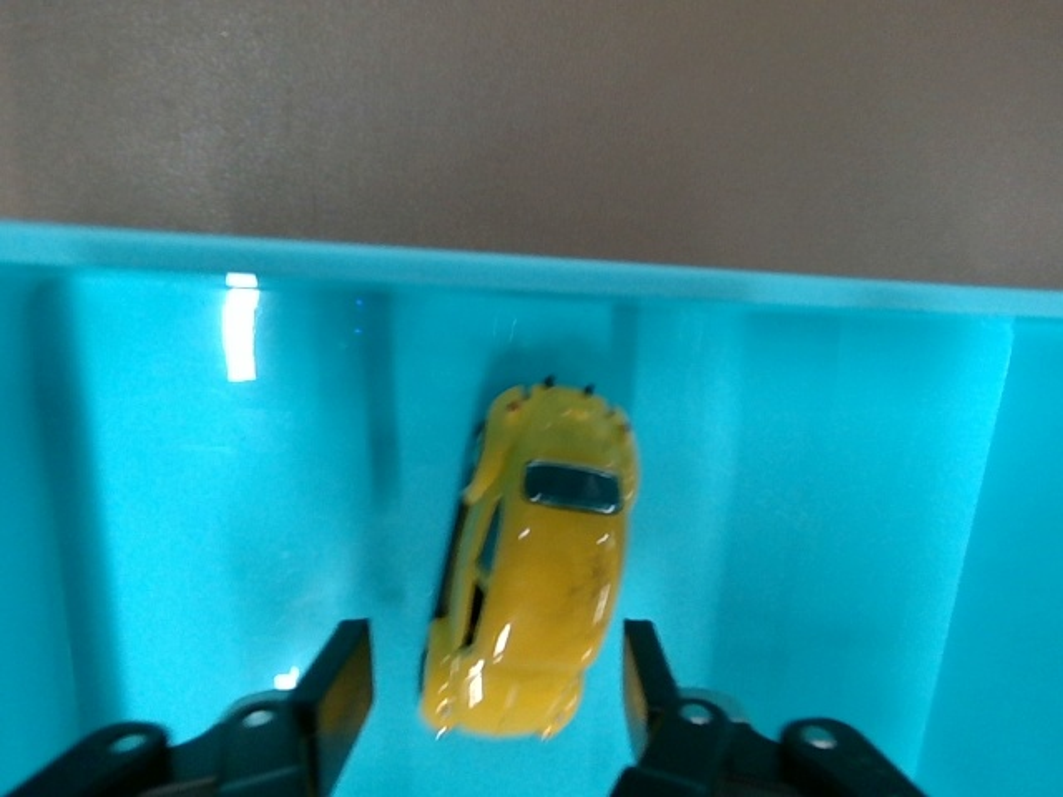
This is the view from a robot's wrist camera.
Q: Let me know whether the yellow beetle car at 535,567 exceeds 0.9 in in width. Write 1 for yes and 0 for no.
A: 1
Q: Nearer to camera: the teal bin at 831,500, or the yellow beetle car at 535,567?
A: the yellow beetle car
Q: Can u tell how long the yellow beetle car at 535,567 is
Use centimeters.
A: approx. 9.4 cm
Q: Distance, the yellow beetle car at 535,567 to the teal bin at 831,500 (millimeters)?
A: approx. 115 mm
